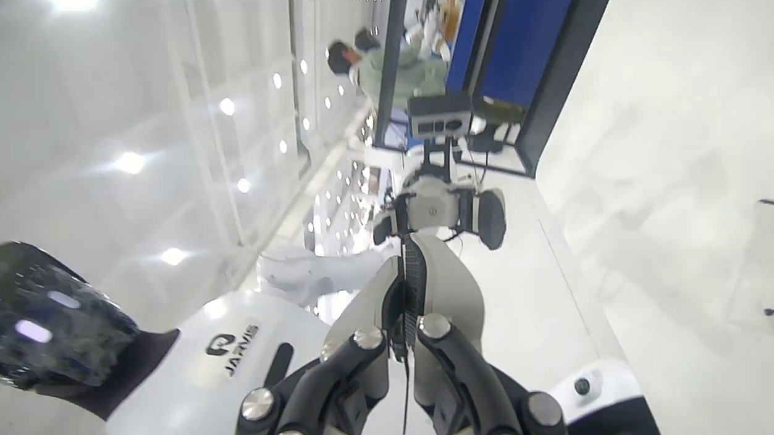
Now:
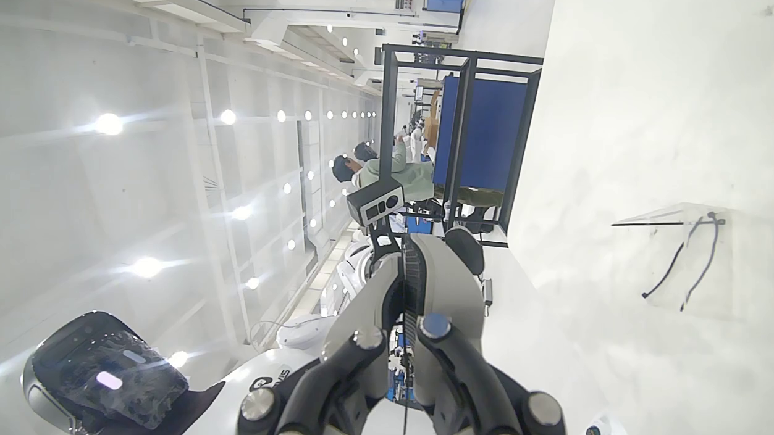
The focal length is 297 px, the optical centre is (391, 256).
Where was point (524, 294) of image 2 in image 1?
[526, 226]
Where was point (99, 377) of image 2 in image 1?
[20, 327]
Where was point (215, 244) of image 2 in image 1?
[198, 142]
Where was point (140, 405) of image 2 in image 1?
[76, 360]
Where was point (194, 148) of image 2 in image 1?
[167, 23]
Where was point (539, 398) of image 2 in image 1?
on the gripper
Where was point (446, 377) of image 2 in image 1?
on the gripper
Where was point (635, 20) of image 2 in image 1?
out of view
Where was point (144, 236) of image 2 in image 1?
[118, 130]
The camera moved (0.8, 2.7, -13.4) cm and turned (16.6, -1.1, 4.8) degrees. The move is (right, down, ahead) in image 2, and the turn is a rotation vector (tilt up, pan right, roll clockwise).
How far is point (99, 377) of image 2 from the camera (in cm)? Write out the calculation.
Match in image 1: (20, 327)
Lens distortion: too large to triangulate
Estimated depth ≈ 41.3 cm
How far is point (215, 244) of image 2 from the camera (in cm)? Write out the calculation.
Match in image 1: (198, 142)
Lens distortion: too large to triangulate
Estimated depth ≈ 412.9 cm
